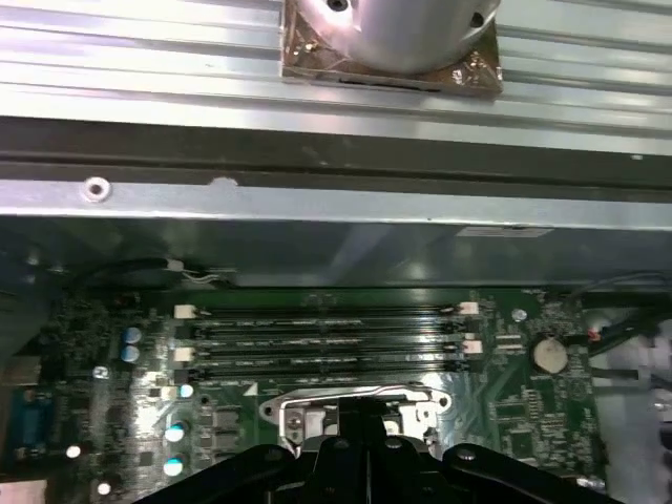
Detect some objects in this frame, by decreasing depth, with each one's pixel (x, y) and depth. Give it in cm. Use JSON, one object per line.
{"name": "black cable", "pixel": [624, 374], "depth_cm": 26.5}
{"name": "black cable", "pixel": [646, 321], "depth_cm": 26.3}
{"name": "black cable", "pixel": [659, 382], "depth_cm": 26.1}
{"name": "silver metal cylinder", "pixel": [392, 36], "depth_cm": 25.9}
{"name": "black memory slot", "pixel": [334, 372], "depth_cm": 22.1}
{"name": "green motherboard", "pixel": [161, 389], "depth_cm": 20.6}
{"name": "black cable", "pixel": [121, 268], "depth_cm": 16.2}

